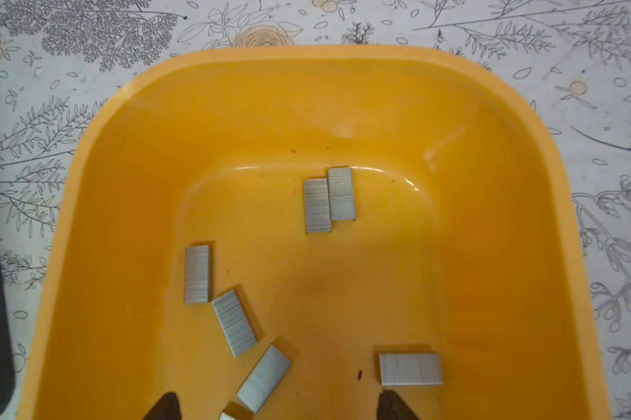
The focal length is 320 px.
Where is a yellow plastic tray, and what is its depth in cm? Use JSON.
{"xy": [519, 201], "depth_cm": 11.1}
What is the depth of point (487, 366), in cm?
12.7
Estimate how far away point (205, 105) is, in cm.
13.5
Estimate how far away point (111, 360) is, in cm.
12.4
